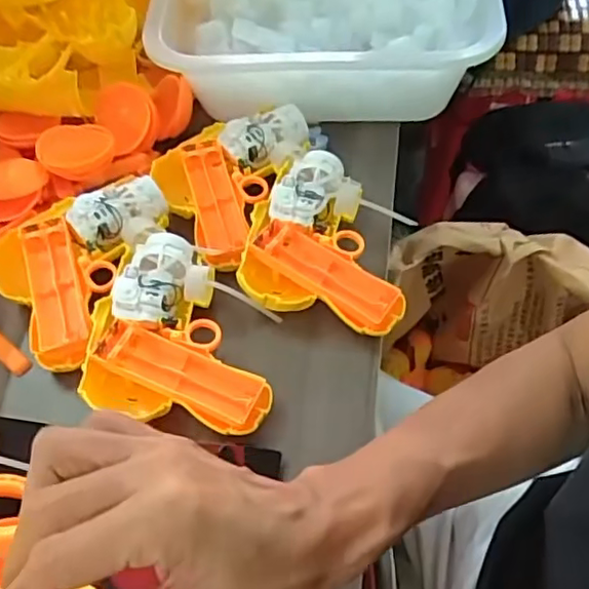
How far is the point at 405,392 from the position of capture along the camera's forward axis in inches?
23.87

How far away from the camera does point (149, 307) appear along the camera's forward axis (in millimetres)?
431

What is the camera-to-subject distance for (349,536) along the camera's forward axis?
25.2cm

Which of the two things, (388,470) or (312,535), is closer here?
(312,535)

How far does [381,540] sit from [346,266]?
229mm

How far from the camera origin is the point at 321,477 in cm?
27.6

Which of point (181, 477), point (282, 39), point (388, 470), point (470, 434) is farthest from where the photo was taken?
point (282, 39)

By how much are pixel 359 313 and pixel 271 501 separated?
0.692ft

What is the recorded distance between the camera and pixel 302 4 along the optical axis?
1.858ft

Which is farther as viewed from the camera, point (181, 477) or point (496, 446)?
point (496, 446)

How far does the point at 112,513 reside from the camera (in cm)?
21.3

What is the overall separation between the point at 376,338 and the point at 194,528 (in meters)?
0.246

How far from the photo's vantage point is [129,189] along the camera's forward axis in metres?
0.481

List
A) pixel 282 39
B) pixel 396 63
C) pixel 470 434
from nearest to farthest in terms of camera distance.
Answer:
pixel 470 434 < pixel 396 63 < pixel 282 39

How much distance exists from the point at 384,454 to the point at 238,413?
0.132 metres

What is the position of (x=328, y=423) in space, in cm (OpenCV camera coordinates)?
(2.3, 8.5, 41.0)

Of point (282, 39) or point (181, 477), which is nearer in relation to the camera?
point (181, 477)

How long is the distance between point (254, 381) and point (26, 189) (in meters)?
0.254

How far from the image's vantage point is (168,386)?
1.341ft

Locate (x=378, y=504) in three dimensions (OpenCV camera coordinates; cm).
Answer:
(3.6, 9.0, 26.3)

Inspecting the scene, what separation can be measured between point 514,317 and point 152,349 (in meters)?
0.536

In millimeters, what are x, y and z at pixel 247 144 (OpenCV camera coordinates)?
(-38, -122, 514)

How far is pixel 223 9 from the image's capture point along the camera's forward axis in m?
0.582
